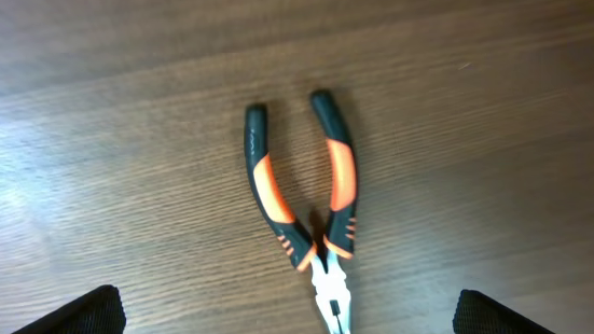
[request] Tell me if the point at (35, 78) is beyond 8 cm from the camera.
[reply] Yes
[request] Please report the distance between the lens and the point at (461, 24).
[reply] Approximately 19.2 cm
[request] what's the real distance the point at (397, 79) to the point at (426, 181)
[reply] Approximately 6.1 cm
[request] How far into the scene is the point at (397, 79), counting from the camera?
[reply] Approximately 19.4 cm
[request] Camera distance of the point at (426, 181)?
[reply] Approximately 20.4 cm
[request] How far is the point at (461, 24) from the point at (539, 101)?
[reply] Approximately 6.4 cm
